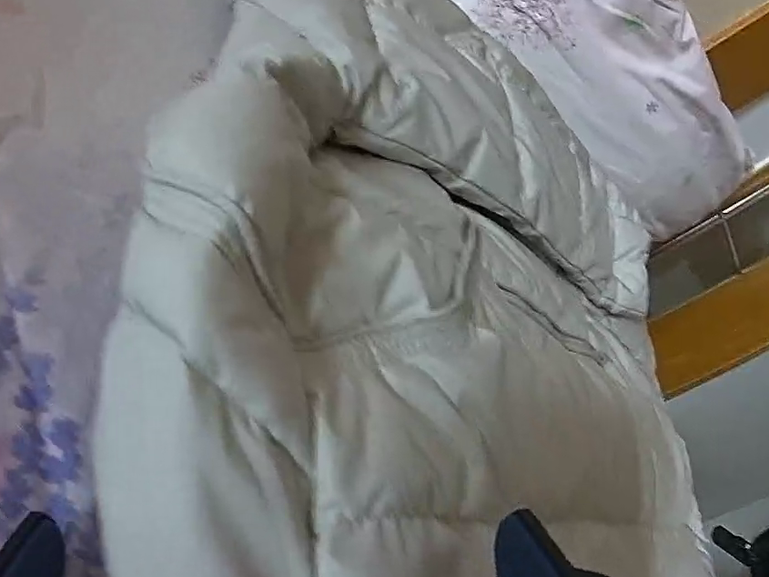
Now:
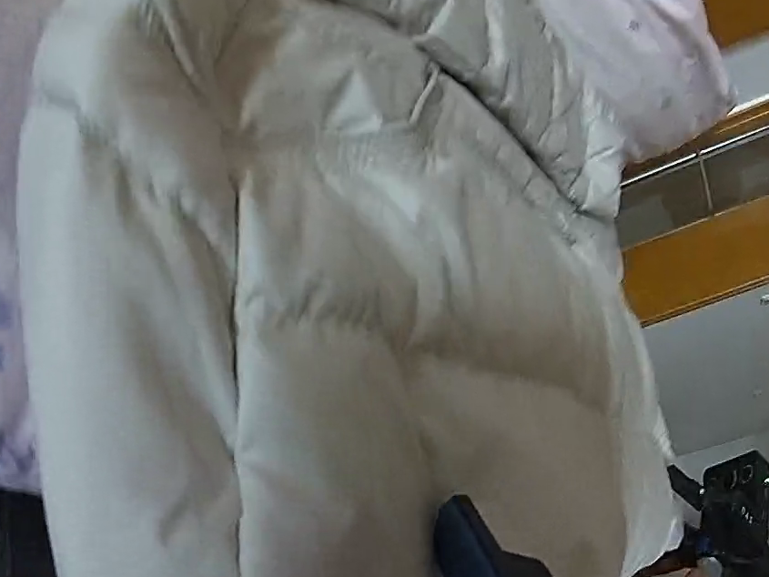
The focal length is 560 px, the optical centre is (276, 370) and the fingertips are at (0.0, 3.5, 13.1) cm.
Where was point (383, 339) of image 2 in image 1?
[436, 522]
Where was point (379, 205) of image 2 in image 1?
[429, 391]
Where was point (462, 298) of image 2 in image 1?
[505, 468]
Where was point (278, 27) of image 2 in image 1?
[335, 215]
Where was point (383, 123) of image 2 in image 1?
[430, 306]
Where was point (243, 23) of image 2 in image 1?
[304, 215]
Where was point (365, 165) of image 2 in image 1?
[415, 350]
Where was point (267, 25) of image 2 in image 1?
[325, 214]
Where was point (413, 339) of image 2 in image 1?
[463, 511]
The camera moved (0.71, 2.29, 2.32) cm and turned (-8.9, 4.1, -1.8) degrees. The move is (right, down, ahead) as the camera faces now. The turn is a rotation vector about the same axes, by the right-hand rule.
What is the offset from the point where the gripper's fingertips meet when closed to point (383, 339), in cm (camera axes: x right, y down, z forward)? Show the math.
Match in image 1: (436, 522)
Lens distortion: too large to triangulate
Depth ~ 11.1 cm
Right of the camera = (x - centre x) * depth / focal length = (383 - 276) * 11.1 / 560 = 2.1 cm
Down from the camera = (y - centre y) * depth / focal length = (339 - 370) * 11.1 / 560 = -0.6 cm
From the fingertips = (right, down, depth) - fingertips = (2.1, -0.6, 11.1) - (0.0, 3.5, 13.1) = (2.1, -4.1, -2.0) cm
Is that point where the fingertips would close? no
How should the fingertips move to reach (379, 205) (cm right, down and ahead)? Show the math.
Match in image 1: (429, 391)
Lens distortion: too large to triangulate
Depth ~ 12.3 cm
Right of the camera ~ 2.4 cm
Down from the camera ~ -3.8 cm
From the fingertips = (right, down, depth) - fingertips = (2.4, -3.8, 12.3) - (0.0, 3.5, 13.1) = (2.4, -7.3, -0.8) cm
Is that point where the fingertips would close? no
